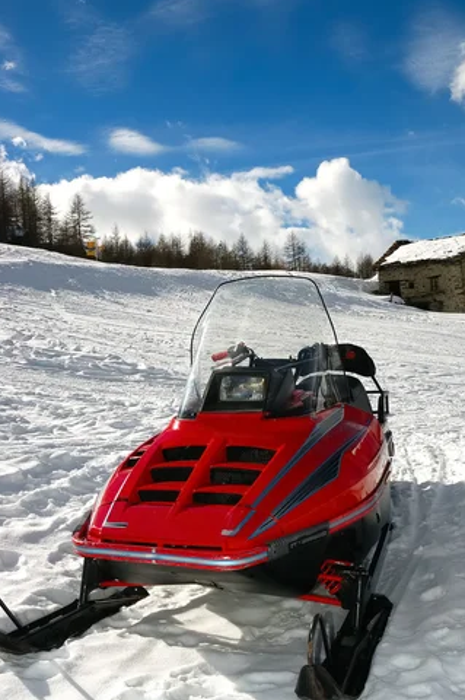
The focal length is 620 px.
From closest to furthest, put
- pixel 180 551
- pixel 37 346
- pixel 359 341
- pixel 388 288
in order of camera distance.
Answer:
1. pixel 180 551
2. pixel 37 346
3. pixel 359 341
4. pixel 388 288

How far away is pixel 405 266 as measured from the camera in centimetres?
4337

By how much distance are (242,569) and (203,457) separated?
0.75 meters

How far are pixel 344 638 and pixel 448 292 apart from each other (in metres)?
41.1

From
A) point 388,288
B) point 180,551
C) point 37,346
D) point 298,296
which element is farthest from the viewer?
point 388,288

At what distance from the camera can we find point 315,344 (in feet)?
15.1

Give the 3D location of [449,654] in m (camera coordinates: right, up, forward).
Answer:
(1.05, -1.48, 2.89)

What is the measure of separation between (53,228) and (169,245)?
14.2m

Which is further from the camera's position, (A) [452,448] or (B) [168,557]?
(A) [452,448]

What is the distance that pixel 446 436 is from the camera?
810 centimetres

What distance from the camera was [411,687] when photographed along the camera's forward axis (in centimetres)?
266

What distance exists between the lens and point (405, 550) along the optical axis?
4338mm

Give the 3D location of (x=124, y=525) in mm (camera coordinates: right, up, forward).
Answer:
(-528, -861, 3000)

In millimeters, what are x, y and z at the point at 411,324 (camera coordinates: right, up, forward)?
(8242, 1170, 28083)

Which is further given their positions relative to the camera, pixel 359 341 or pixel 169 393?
pixel 359 341

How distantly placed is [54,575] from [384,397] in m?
3.41

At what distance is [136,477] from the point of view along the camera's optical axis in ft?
10.9

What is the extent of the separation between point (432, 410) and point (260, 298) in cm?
653

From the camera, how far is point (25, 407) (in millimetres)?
8796

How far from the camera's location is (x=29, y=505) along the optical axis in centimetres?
518

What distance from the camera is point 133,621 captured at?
3.44 m

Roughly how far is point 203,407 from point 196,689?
1.66m
